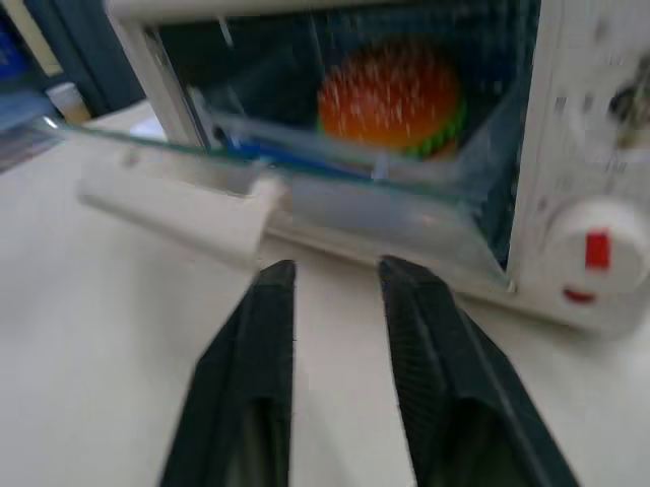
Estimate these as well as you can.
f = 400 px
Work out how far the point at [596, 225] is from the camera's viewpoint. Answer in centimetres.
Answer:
Approximately 14.5 centimetres
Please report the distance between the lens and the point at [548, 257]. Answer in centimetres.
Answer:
Approximately 17.2 centimetres
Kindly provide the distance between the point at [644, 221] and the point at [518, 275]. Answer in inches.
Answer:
Approximately 2.4 inches
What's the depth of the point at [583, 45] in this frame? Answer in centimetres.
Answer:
Approximately 12.2 centimetres
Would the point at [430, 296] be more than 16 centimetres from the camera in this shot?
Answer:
No
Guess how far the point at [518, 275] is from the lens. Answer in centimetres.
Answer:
Approximately 19.1 centimetres
